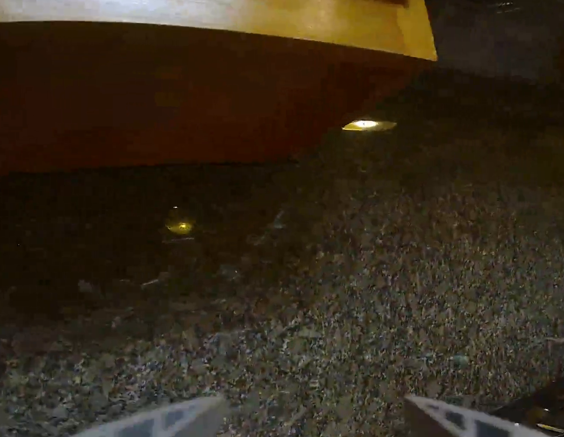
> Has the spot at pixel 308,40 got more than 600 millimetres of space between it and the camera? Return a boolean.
false
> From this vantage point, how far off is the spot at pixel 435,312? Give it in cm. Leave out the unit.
66.5
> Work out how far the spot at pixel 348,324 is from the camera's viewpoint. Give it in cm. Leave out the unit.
59.4
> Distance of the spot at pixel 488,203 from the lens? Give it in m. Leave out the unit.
0.763
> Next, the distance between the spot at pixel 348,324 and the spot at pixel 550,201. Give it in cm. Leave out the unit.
57.6
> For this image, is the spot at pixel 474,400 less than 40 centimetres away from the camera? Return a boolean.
false
